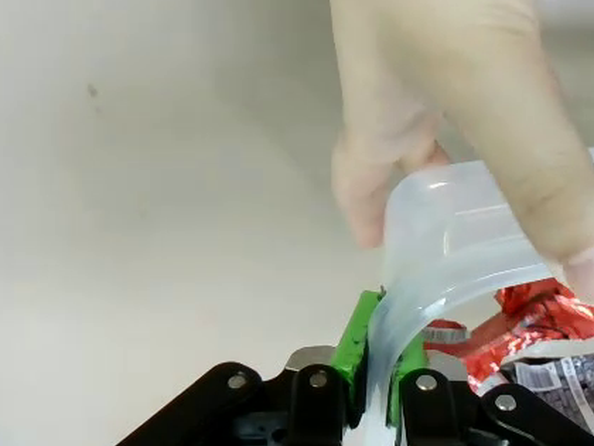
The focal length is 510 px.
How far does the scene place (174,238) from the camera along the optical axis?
0.359 metres

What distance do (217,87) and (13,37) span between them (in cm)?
14.4

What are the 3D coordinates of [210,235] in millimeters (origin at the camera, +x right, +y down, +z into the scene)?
(-61, 9, 358)

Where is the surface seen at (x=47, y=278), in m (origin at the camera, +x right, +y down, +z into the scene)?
(-0.201, 0.045, 0.378)

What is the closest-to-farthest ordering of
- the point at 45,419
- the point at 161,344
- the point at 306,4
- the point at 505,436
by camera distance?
the point at 505,436 → the point at 306,4 → the point at 161,344 → the point at 45,419

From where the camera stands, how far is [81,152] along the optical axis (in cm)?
32.6

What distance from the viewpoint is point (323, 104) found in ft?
1.020

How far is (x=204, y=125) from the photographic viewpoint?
31.8 cm

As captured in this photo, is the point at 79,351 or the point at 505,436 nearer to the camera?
the point at 505,436

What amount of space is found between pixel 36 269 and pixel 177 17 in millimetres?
228

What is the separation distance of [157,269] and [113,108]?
0.124 m

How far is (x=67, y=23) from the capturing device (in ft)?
0.926

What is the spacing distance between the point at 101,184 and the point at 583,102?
33.8 cm

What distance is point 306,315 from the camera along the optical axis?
1.290 feet

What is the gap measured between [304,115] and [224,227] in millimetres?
97

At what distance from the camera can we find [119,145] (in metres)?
0.324

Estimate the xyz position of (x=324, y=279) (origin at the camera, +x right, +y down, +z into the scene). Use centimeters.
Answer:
(2.0, 4.2, 37.7)

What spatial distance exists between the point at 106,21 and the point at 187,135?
0.292 ft

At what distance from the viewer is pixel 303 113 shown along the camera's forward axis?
31.4 cm

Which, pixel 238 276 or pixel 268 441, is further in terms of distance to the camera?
pixel 238 276

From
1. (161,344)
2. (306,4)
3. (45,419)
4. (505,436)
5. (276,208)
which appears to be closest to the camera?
(505,436)

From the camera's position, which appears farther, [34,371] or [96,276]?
[34,371]

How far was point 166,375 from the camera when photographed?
428 millimetres
